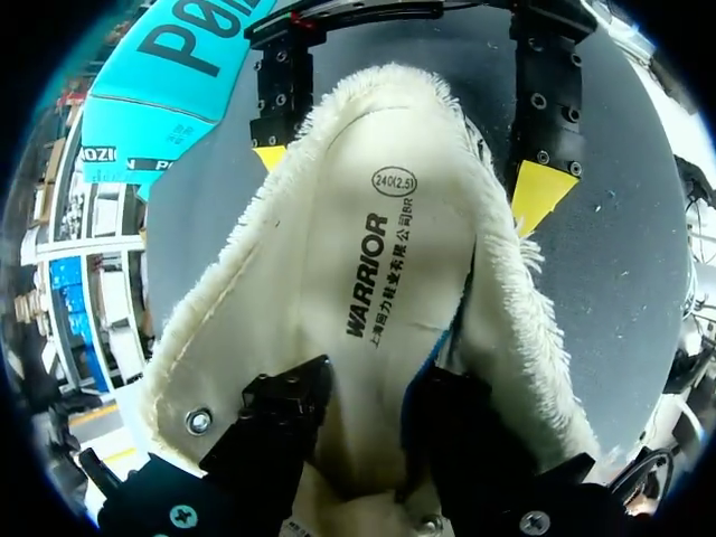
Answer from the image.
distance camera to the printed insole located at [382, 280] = 8.9 centimeters
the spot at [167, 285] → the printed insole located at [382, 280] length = 32.5 centimeters
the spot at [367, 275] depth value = 9.1 centimeters
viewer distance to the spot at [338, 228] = 9.2 centimeters
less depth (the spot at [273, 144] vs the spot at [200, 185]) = The spot at [273, 144]
